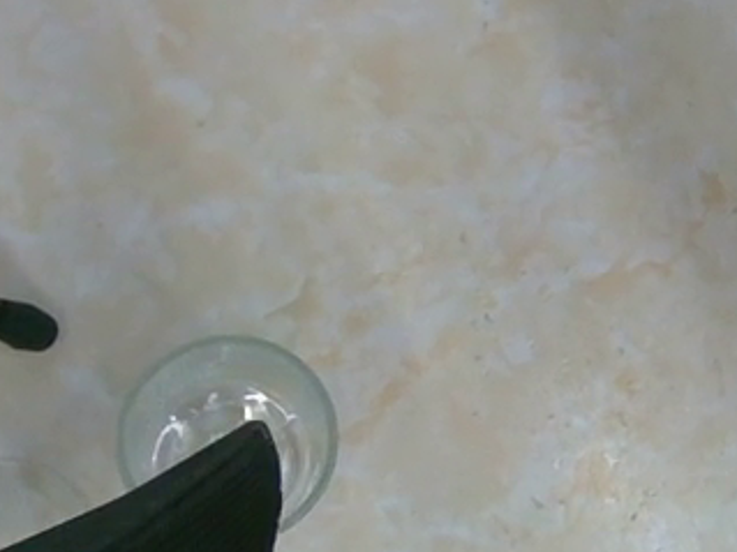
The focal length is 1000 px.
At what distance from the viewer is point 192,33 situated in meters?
0.482

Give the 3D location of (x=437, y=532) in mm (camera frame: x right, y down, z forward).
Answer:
(31, 113, 437)

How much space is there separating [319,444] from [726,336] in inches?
8.06

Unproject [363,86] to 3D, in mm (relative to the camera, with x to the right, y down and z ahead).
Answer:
(0, -89, 485)

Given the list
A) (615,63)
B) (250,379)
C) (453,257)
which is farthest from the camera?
(615,63)

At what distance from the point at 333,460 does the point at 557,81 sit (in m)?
0.217

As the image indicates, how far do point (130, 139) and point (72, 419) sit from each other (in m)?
0.124

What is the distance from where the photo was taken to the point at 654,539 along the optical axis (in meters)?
0.445

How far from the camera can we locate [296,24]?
1.604ft

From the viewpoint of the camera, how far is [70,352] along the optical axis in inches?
17.36

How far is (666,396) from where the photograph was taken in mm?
463

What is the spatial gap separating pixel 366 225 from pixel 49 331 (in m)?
0.139

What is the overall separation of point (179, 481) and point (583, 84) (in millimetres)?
418

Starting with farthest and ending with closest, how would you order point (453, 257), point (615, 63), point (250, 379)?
point (615, 63) > point (453, 257) > point (250, 379)

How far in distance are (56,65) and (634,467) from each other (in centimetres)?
31.5

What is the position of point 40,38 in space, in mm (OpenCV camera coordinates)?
(-140, -104, 474)

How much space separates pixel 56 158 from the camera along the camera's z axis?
18.14 inches

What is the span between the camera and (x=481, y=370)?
45.7 centimetres

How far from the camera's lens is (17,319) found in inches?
16.51

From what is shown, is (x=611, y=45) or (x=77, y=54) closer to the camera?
(x=77, y=54)

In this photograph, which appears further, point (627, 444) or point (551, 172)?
point (551, 172)

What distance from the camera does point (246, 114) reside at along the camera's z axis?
1.559ft

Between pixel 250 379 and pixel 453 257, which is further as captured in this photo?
pixel 453 257
